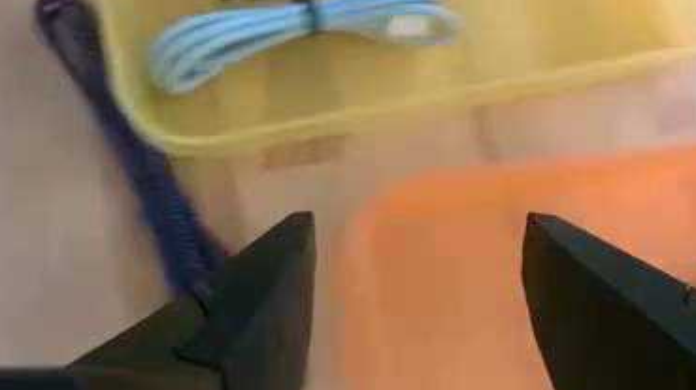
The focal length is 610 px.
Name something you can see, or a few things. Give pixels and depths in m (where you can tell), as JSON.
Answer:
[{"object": "orange bin", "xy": [640, 211], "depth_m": 0.263}, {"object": "pale coiled cable", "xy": [291, 34]}, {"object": "dark purple cord", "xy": [121, 134]}]

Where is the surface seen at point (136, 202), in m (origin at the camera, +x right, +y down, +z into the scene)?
(-0.071, 0.002, 0.212)

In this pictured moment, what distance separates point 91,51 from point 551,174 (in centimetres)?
18.3

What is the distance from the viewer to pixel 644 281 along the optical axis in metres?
0.08

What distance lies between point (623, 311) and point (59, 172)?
18.7cm

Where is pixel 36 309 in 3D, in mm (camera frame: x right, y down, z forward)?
(-98, 36, 201)

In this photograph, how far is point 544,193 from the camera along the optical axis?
252 millimetres

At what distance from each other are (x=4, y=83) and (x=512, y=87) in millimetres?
188

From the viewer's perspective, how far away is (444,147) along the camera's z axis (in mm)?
243

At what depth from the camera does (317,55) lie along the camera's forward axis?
0.765ft

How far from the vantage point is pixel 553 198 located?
253 mm

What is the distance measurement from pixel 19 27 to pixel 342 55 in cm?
11.3

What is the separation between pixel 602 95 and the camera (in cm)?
26.6

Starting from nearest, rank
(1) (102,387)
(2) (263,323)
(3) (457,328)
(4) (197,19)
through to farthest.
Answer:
(1) (102,387) → (2) (263,323) → (4) (197,19) → (3) (457,328)

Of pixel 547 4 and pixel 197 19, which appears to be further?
pixel 547 4

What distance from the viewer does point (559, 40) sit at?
0.26 m

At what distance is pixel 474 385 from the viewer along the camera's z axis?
236 millimetres

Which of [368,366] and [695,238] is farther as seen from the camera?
[695,238]
